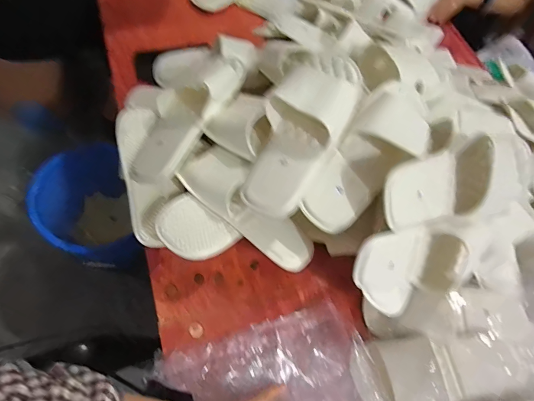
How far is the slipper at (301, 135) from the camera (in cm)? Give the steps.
Edges: (338, 55), (255, 210)
Real span parallel to the image plane ≈ 25.4 cm
Span in pixels = √((338 − 255)² + (210 − 55)²) = 176 px
Focal length ≈ 350 px
Depth = focal length × real span ÷ span in pixels = 350 × 25.4 ÷ 176 = 50.5 cm
